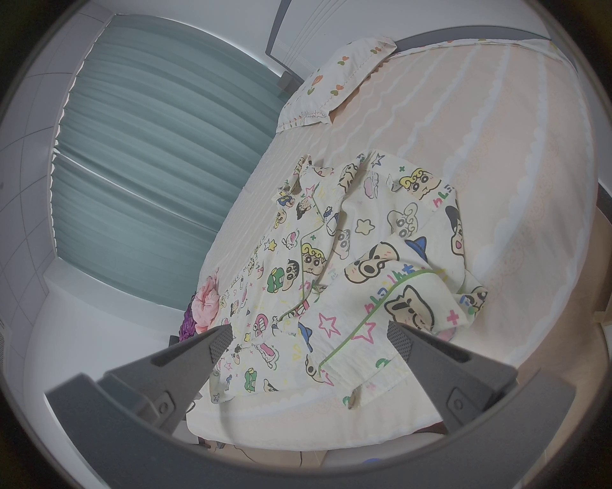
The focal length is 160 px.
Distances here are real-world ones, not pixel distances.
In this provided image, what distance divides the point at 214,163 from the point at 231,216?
2.157ft

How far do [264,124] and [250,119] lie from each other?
0.133 m

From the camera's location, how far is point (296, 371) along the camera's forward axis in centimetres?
17.6

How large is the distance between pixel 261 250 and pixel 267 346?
22.9 centimetres

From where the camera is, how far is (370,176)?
0.677 ft

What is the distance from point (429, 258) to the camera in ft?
0.356

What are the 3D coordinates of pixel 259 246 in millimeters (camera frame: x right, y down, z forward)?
(-117, 4, 414)

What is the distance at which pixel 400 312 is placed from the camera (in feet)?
0.364

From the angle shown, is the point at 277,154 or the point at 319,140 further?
the point at 277,154

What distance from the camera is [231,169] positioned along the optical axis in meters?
1.407

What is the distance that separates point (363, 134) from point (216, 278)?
33.44 inches

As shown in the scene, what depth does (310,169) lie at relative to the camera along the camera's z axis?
0.948 ft

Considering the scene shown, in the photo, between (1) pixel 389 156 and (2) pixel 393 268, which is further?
(1) pixel 389 156

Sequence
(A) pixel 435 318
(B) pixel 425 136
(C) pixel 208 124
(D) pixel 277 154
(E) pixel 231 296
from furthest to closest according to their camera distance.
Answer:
(C) pixel 208 124 > (D) pixel 277 154 > (E) pixel 231 296 > (B) pixel 425 136 > (A) pixel 435 318

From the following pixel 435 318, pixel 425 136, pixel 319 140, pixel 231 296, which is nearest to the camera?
pixel 435 318

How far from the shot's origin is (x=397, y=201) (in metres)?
0.164

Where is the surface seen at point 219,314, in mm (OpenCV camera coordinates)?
(-317, 255, 534)

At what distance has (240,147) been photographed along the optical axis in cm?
132.4

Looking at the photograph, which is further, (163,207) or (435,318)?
(163,207)

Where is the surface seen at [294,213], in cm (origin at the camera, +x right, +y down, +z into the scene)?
(-2.4, -6.5, 33.9)

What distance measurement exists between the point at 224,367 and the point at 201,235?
1692 mm

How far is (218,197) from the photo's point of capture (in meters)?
1.505

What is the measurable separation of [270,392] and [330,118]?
0.615 meters
